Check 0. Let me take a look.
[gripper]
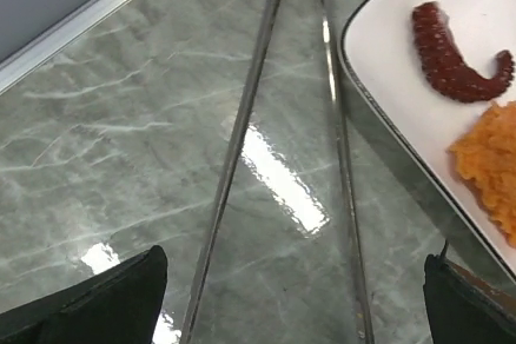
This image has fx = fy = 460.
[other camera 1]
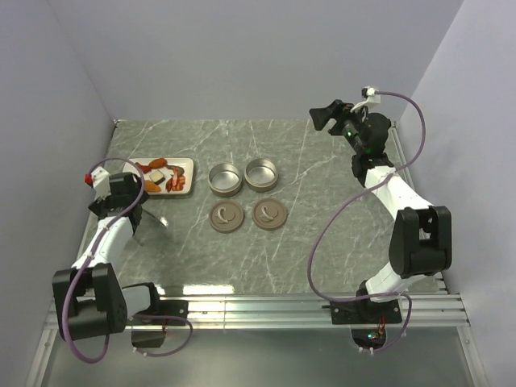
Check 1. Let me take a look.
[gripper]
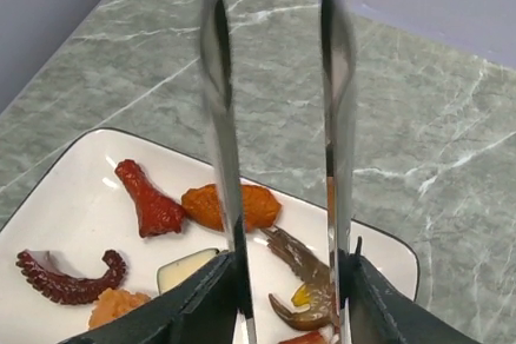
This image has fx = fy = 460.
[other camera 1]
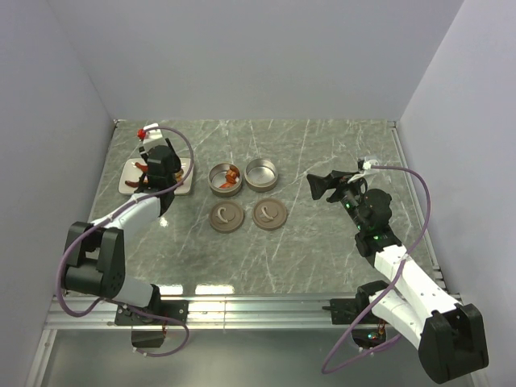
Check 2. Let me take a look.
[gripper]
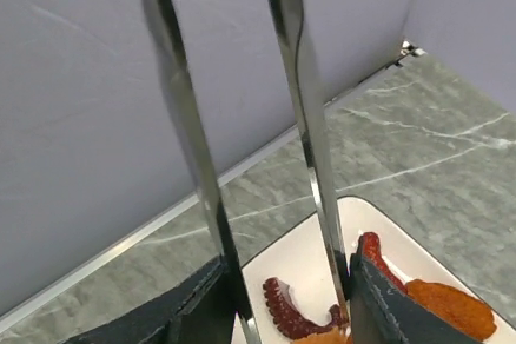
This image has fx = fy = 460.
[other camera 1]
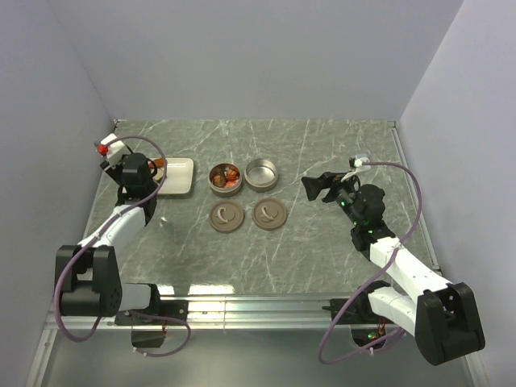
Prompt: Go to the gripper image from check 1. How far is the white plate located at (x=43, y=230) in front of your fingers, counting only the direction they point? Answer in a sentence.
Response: Along the tool axis, the white plate located at (x=43, y=230) sits beyond the tool tip by 9.0 centimetres.

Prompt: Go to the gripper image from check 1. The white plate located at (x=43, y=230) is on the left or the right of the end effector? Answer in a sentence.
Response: With the gripper as reference, the white plate located at (x=43, y=230) sits to the left.

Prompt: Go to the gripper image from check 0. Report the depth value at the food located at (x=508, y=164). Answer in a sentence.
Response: The z-distance from the camera to the food located at (x=508, y=164) is 20.6 centimetres.

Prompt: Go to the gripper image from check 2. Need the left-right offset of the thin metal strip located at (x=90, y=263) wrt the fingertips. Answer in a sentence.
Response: Seen from the wrist camera, the thin metal strip located at (x=90, y=263) is offset from the fingertips by 16.3 centimetres to the left.

